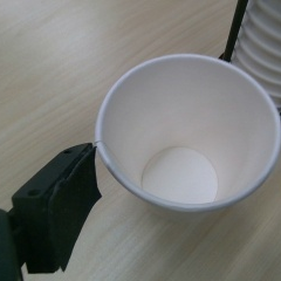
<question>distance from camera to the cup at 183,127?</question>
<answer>191 mm</answer>
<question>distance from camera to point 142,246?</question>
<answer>182 mm</answer>
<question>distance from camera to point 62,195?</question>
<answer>75 mm</answer>
